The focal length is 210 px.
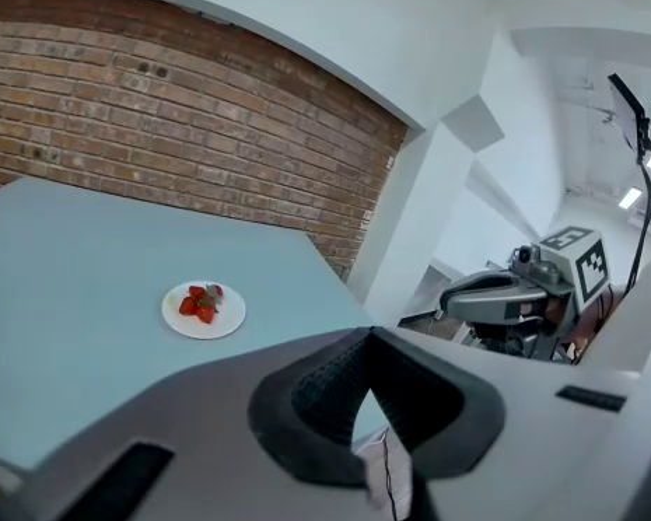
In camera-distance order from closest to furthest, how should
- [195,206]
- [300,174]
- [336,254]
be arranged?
1. [195,206]
2. [300,174]
3. [336,254]

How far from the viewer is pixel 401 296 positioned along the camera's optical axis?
126.1 cm

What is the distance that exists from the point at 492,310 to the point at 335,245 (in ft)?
3.12

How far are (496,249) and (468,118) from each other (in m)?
2.29

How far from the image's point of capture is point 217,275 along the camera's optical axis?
0.51m

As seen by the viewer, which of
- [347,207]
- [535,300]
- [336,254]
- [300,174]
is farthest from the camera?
[336,254]

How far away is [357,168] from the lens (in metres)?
0.94

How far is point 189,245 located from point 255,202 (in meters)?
0.35

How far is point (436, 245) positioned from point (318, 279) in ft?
2.87

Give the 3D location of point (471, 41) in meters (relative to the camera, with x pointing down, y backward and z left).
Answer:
(-1.054, -0.529, -0.655)

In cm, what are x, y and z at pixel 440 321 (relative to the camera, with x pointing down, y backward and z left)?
(70.0, -206.7, -120.8)

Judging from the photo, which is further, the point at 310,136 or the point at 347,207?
the point at 347,207

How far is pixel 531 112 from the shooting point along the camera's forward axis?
88.6 centimetres

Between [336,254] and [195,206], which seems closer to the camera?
[195,206]

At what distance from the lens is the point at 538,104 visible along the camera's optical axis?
853 mm

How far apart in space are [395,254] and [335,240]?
1.054ft

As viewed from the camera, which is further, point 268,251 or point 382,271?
point 382,271

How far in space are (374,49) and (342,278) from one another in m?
1.13

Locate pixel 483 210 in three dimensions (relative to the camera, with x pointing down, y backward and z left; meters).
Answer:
(-0.459, -1.677, -1.549)

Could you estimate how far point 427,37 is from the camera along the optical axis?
0.53 m

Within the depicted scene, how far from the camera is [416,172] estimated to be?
2.868 ft

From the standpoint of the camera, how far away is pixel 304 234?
3.101ft

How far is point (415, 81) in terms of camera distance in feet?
2.14
